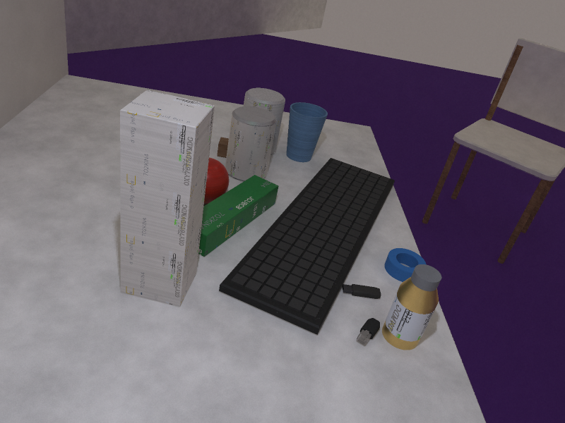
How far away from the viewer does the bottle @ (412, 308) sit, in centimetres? The bottle @ (412, 308) sits about 53.1 centimetres away.
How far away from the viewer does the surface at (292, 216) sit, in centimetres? The surface at (292, 216) sits about 72.7 centimetres away.
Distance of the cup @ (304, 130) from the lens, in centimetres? Roughly 88.0 centimetres.
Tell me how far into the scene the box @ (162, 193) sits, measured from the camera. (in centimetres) About 47.8 centimetres from the camera.
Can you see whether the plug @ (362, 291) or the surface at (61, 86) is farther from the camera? The more distant is the surface at (61, 86).
